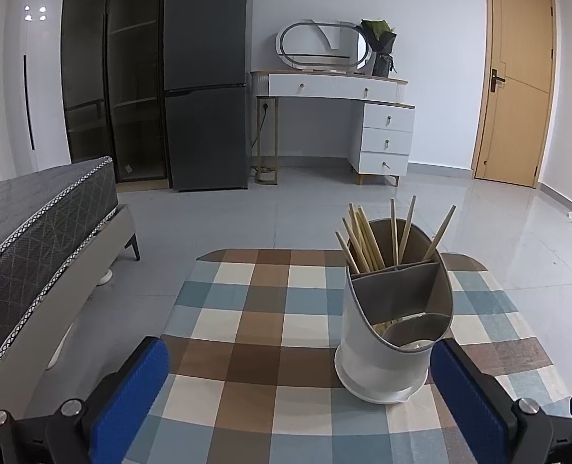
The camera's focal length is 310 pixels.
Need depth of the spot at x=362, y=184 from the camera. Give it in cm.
201 cm.
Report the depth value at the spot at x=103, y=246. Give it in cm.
89 cm.
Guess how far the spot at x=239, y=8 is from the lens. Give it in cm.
135 cm.
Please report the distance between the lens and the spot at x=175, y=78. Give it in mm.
1518 mm.
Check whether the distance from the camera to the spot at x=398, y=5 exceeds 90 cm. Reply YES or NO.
YES.
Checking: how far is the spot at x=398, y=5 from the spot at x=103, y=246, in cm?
241 cm.
